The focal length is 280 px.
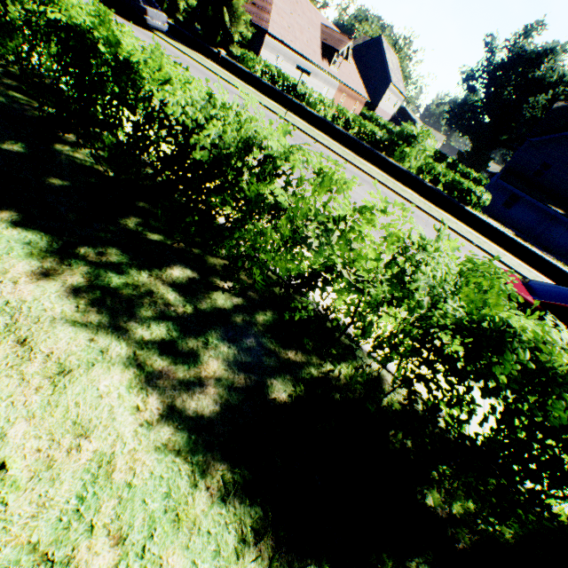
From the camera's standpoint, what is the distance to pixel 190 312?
308 centimetres

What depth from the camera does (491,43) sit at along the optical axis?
62.2 meters

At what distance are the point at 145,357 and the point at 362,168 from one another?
14831 mm

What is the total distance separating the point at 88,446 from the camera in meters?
1.89

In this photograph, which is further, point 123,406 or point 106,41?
point 106,41

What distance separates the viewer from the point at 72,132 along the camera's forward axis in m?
4.52

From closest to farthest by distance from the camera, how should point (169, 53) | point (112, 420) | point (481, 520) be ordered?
point (112, 420), point (481, 520), point (169, 53)

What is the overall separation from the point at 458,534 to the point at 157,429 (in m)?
2.75

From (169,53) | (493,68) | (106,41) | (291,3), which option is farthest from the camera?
(493,68)

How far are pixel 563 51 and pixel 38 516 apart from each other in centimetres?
8817

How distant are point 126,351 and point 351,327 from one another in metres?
2.78

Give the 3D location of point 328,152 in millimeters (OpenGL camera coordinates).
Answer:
(2296, 6751, -14547)

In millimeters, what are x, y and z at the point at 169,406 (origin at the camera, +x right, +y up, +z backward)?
(-918, -990, -2287)

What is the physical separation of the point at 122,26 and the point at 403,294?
15.3ft

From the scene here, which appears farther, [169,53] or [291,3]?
[291,3]

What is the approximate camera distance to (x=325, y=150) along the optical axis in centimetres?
1447

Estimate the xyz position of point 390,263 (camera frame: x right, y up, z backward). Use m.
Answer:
(0.85, 0.17, -2.27)

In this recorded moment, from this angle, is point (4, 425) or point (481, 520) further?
point (481, 520)

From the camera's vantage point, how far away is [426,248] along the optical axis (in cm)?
219

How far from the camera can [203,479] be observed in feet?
6.65

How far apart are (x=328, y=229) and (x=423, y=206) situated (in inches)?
541

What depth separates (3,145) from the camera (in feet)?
12.4

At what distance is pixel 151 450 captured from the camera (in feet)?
6.63
